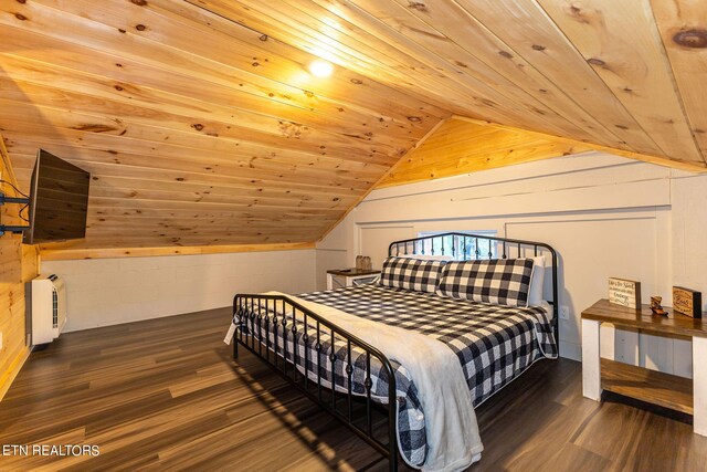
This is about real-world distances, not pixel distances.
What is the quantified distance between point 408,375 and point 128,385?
7.47 ft

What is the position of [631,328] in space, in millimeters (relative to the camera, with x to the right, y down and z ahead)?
(2083, 696, 2451)

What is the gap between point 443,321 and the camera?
2.26 m

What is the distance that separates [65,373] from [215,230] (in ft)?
7.03

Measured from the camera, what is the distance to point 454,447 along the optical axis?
1.46 m

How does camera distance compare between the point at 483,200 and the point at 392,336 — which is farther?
the point at 483,200

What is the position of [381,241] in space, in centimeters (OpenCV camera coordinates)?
(40, 8, 460)

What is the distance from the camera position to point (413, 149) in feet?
13.1

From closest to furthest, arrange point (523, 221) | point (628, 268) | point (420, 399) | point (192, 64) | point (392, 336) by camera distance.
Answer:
point (420, 399)
point (392, 336)
point (192, 64)
point (628, 268)
point (523, 221)

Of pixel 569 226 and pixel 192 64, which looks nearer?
pixel 192 64

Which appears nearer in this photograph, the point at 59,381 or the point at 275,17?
the point at 275,17

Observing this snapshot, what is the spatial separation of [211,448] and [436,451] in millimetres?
1210

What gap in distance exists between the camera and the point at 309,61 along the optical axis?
227 cm

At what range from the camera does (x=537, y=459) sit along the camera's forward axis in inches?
63.3

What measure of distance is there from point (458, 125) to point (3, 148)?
391 cm

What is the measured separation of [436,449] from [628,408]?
1.50m

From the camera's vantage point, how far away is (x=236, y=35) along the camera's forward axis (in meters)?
1.98

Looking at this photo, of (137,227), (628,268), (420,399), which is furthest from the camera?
(137,227)

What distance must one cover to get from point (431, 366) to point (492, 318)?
988 millimetres

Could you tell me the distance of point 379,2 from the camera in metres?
0.89

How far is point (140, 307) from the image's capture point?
4332 mm

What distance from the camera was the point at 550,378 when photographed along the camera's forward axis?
2.47 m

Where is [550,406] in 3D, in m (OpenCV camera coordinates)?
(1.26, 1.09, 2.09)
